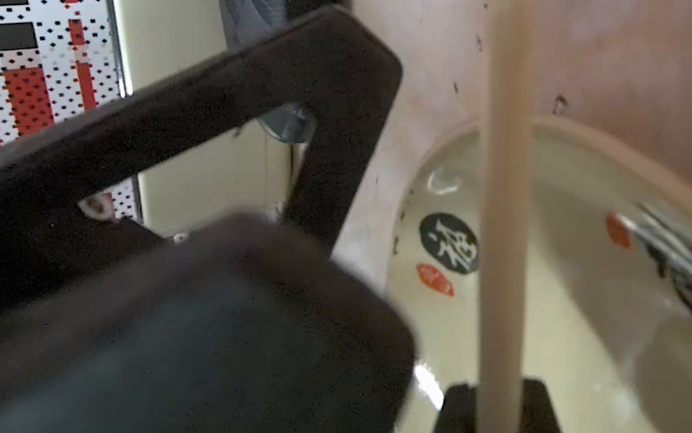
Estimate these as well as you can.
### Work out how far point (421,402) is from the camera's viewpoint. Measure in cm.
Estimated at 17.1 centimetres.

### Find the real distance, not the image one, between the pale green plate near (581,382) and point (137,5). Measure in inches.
roughly 8.7 inches

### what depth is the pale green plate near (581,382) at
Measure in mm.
Maybe 110 millimetres.

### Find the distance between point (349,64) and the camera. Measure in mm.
The depth is 98 millimetres.

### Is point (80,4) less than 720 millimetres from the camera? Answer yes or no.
Yes.

